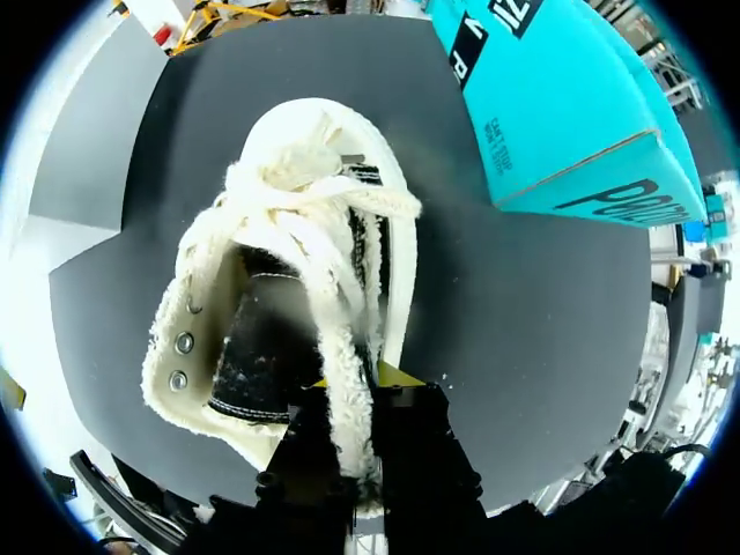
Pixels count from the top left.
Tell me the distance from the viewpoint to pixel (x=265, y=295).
9.7 cm
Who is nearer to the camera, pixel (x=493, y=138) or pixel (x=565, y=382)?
pixel (x=493, y=138)
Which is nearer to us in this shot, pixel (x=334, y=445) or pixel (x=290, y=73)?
pixel (x=334, y=445)
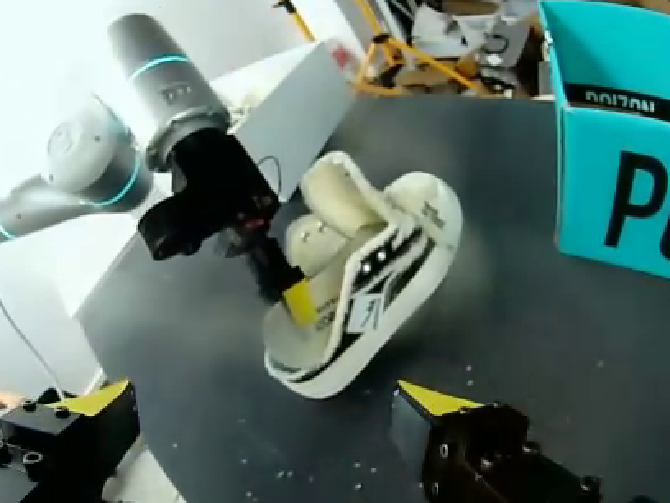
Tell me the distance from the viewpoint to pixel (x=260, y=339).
38.0 cm
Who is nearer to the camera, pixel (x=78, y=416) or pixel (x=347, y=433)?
pixel (x=78, y=416)
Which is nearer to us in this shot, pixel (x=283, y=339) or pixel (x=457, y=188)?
pixel (x=283, y=339)
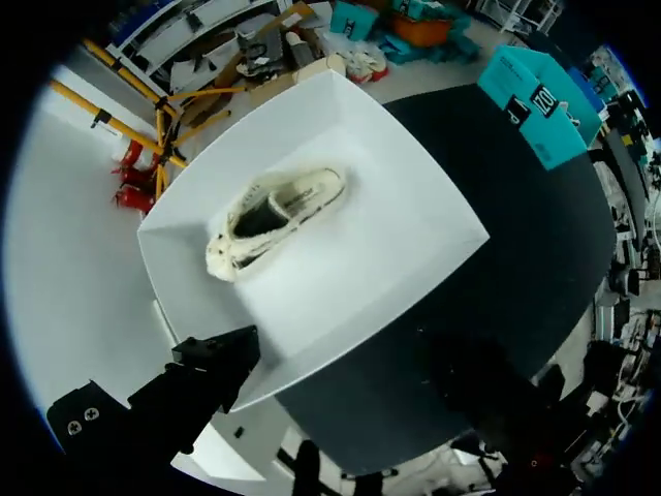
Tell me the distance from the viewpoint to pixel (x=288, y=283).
34.5 cm
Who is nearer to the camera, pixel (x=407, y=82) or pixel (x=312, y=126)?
pixel (x=312, y=126)
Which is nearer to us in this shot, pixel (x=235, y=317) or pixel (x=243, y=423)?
pixel (x=235, y=317)
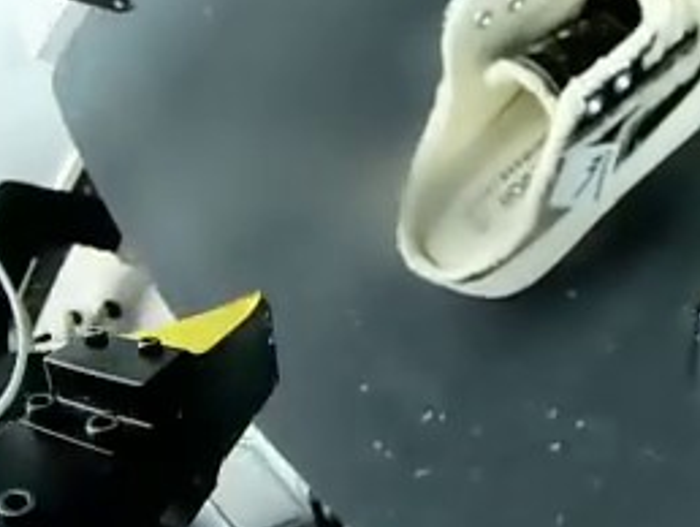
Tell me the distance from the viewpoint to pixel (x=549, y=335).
29.7 cm
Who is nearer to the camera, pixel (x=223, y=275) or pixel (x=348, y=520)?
pixel (x=348, y=520)
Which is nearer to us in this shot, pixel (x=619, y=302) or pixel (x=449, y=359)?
pixel (x=619, y=302)
